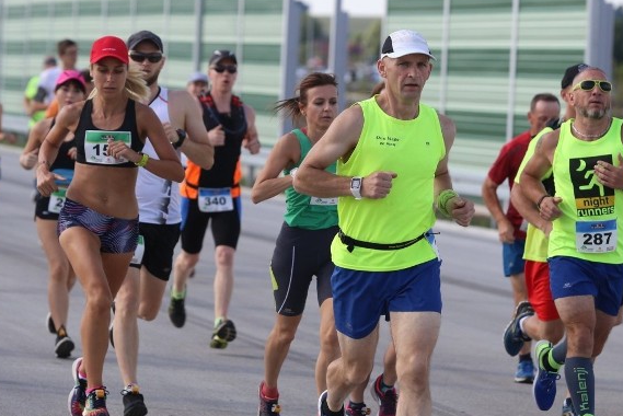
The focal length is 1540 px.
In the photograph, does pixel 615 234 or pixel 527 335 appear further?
pixel 527 335

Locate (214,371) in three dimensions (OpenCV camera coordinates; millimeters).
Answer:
(-648, 1089, 10327)

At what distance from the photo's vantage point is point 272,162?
8704 millimetres

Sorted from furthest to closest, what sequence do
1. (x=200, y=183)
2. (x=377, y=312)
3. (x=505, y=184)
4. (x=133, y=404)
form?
1. (x=505, y=184)
2. (x=200, y=183)
3. (x=133, y=404)
4. (x=377, y=312)

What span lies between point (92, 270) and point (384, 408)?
1.82 metres

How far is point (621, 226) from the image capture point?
8.29 metres

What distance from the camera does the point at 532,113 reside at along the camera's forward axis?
1097 centimetres

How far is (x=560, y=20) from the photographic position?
73.8 feet

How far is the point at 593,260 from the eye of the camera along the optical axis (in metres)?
8.22

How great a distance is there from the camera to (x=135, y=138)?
862 cm

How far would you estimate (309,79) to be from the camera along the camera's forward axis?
28.7ft

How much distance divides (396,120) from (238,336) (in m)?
5.18

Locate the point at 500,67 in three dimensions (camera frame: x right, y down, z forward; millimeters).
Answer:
(2941, -2185, 23857)

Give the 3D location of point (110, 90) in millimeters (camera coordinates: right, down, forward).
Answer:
(-1112, -650, 8554)

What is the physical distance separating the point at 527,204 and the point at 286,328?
5.00 ft

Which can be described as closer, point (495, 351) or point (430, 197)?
point (430, 197)

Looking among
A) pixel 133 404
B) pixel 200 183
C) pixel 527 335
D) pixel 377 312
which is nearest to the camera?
pixel 377 312

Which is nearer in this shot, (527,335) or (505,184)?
(527,335)

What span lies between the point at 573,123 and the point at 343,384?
2089 mm

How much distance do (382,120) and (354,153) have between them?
200mm

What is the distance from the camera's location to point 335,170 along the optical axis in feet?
26.2

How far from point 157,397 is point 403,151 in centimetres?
292

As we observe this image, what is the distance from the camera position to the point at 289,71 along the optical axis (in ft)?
100.0
